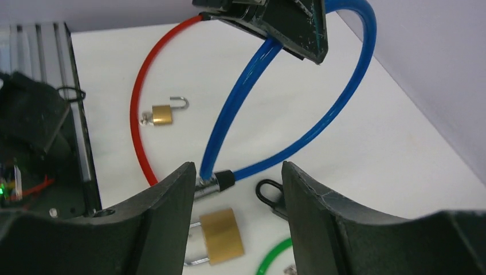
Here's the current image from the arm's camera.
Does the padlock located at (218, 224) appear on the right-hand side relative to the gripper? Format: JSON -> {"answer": false}
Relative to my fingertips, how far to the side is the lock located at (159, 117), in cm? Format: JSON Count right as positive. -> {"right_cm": -14.1}
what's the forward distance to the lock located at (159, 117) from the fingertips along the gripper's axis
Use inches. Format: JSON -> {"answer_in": 8.5}
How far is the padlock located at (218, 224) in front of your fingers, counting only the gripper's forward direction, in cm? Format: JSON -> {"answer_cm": 4.6}
